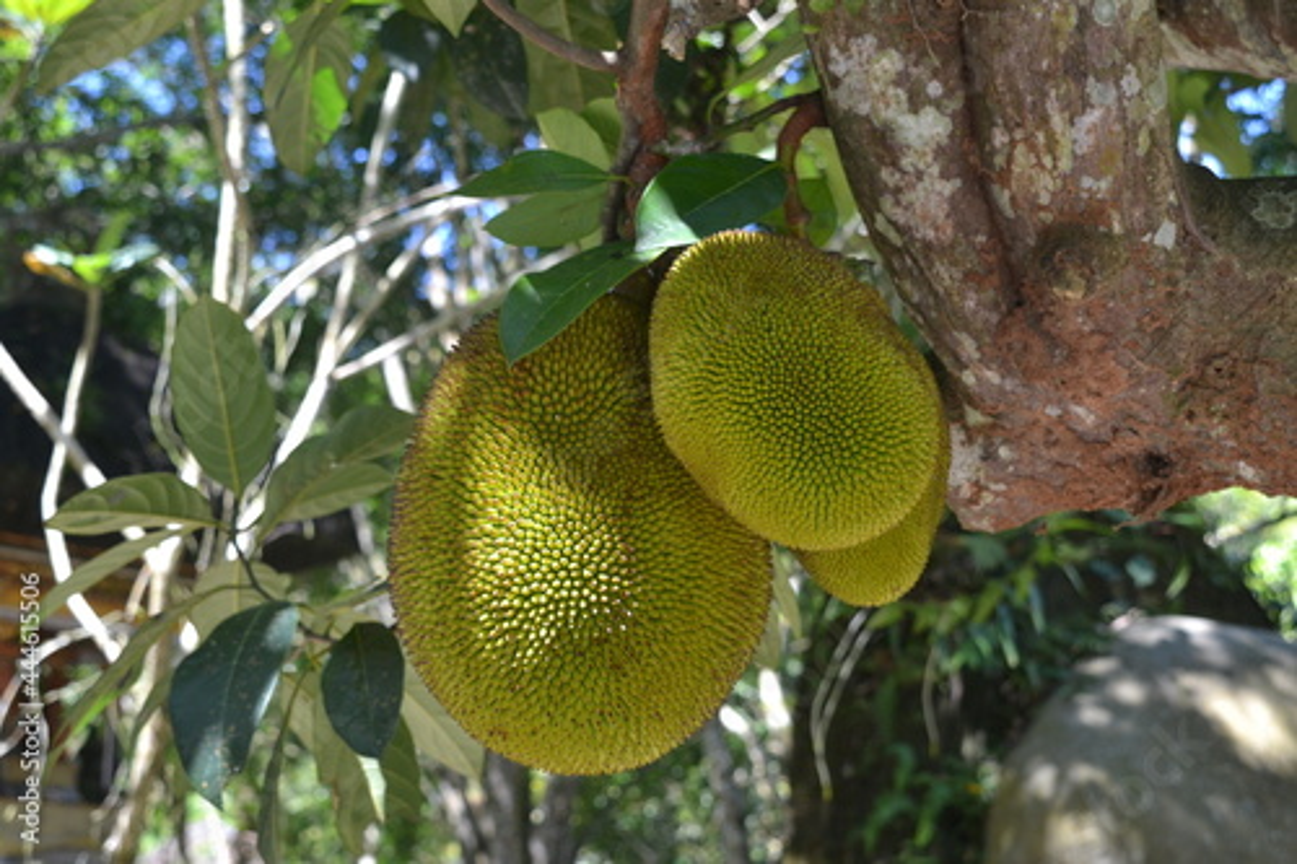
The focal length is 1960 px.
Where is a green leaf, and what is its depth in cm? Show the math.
Location: (229, 694)
Edge pixels: (190, 779), (268, 603)
Span in pixels = sqrt((268 - 190)**2 + (779 - 603)**2) = 193 px
True span ~ 13.0 cm
Depth = focal length * true span / span in pixels = 1960 * 13.0 / 193 = 132.0 cm
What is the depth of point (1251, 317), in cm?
125.5
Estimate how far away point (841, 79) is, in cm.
122.3
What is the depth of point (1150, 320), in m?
1.251
